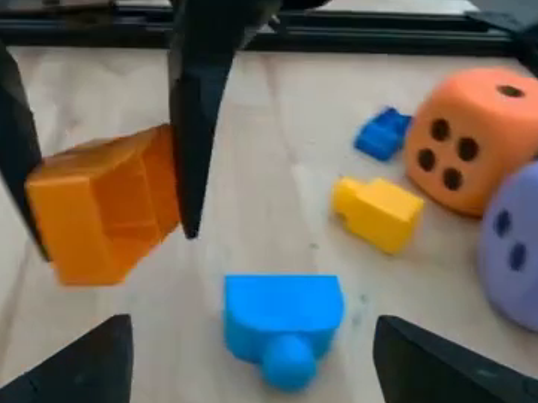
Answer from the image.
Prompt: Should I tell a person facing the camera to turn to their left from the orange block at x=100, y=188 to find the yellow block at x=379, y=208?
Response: yes

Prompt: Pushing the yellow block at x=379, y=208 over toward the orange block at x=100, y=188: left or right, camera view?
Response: left

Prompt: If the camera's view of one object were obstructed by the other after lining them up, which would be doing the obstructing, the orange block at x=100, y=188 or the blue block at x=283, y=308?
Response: the orange block

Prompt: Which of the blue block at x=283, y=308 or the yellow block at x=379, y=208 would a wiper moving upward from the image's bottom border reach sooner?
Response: the blue block

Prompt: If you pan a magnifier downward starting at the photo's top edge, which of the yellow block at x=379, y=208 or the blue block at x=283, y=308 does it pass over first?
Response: the yellow block

